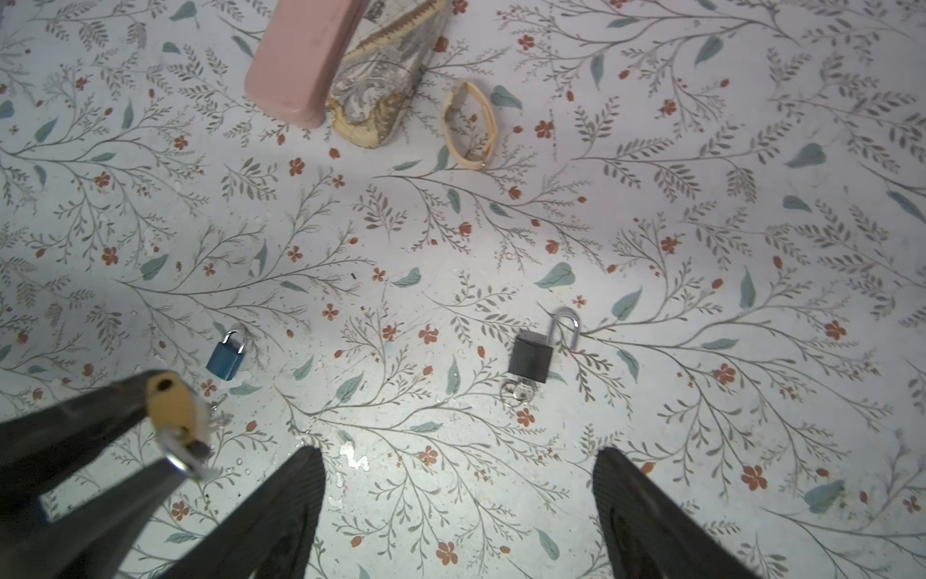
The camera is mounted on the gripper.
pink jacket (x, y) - not in frame
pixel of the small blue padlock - [227, 356]
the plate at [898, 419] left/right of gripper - no plate in view
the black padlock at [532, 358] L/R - right
